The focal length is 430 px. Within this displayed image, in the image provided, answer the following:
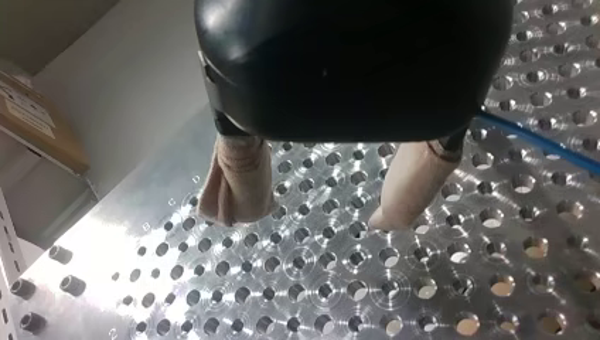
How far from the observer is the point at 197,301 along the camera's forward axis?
215 mm

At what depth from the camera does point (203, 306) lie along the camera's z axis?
212mm

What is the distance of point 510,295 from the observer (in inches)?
6.34

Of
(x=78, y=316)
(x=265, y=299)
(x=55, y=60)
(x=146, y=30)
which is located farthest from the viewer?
(x=55, y=60)

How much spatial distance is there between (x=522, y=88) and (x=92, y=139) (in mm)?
1612

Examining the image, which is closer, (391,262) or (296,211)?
(391,262)

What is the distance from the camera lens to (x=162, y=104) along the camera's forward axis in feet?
4.966

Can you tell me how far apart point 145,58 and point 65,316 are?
1.658 m

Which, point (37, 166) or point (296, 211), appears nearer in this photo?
point (296, 211)

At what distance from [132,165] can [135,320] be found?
1.277 m

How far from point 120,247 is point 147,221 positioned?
21mm

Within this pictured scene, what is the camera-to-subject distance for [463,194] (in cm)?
18.8

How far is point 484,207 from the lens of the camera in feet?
0.596

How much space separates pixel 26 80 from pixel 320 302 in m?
1.935

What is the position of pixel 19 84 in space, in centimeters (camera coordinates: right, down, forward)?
(-105.5, -36.5, 158.9)

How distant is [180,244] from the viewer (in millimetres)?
238

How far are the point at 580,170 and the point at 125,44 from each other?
1980 millimetres

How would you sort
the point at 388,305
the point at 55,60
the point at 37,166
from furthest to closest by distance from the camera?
the point at 55,60, the point at 37,166, the point at 388,305

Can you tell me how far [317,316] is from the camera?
0.613 feet

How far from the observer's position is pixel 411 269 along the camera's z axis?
0.181 m

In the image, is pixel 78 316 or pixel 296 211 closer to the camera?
pixel 296 211

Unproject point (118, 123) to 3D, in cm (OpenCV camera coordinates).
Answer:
(-67.1, -21.3, 154.9)

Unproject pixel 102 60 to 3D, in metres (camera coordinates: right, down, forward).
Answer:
(-0.867, -0.527, 1.850)
